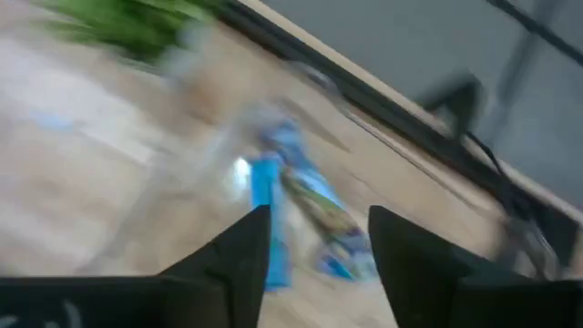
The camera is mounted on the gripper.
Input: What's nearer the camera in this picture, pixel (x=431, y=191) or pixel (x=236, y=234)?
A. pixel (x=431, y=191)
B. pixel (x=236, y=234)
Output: B.
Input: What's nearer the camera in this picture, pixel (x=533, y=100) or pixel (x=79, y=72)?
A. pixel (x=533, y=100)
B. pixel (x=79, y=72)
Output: B.
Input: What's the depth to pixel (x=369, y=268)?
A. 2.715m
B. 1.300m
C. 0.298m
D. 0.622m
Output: C.
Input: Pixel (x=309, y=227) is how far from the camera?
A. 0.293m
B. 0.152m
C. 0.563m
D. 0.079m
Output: A.
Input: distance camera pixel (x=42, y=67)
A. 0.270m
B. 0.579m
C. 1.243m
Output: A.
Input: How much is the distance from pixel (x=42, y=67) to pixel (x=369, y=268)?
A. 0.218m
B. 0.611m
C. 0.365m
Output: C.
